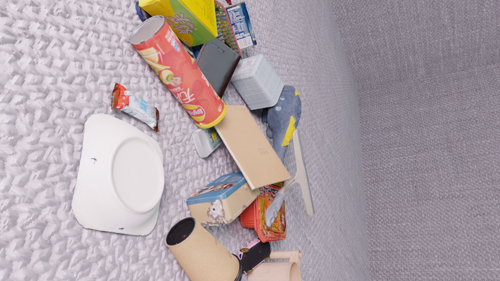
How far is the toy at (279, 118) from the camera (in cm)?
99.1
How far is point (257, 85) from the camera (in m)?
0.883
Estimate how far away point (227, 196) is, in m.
0.683
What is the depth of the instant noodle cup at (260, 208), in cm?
87.2
